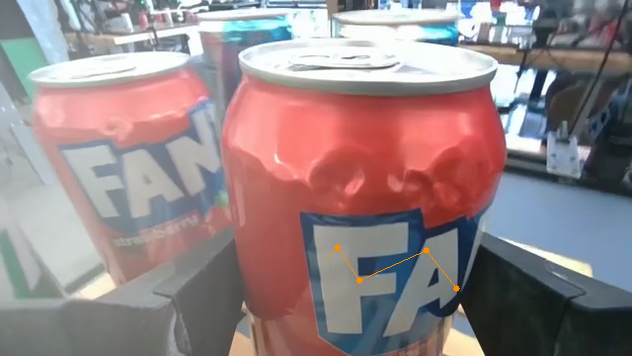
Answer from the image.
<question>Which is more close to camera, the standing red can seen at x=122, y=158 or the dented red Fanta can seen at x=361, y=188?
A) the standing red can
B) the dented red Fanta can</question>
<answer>B)</answer>
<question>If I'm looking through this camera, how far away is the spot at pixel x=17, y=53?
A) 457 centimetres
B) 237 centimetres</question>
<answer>B)</answer>
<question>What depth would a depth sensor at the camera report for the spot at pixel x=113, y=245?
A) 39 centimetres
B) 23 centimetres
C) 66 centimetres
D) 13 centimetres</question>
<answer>D)</answer>
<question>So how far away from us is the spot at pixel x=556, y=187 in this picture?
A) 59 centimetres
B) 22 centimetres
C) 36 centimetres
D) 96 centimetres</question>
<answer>A)</answer>
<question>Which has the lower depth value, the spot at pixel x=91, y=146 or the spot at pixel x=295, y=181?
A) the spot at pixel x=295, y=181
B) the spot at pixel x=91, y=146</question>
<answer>A)</answer>
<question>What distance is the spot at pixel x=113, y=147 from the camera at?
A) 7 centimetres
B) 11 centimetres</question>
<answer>B)</answer>
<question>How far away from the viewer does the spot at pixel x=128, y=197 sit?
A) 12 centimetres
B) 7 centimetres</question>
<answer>A)</answer>
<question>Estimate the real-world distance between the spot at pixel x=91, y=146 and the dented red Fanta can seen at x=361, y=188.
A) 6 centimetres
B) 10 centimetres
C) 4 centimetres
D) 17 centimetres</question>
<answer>B)</answer>
